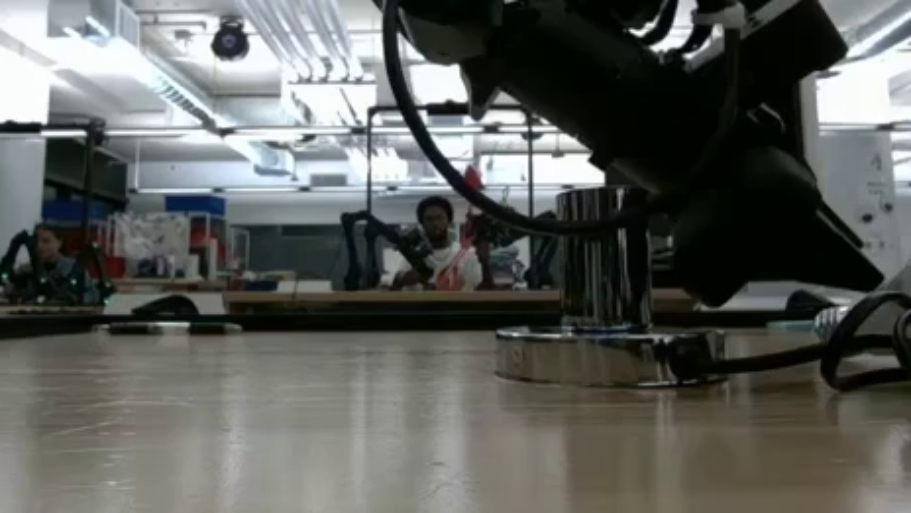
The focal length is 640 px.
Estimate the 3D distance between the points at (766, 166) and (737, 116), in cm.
5.5
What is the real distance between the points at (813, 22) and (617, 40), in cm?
8.1
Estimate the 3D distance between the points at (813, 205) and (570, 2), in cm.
14.4
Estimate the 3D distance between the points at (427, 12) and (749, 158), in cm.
15.8
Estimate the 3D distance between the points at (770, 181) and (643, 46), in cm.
10.6
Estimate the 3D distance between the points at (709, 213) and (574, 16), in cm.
11.6
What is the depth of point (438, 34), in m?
0.324
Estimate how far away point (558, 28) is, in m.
0.299
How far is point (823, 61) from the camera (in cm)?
27.1
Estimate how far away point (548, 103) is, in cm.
31.3
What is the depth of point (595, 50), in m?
0.298
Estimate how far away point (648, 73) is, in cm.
29.4
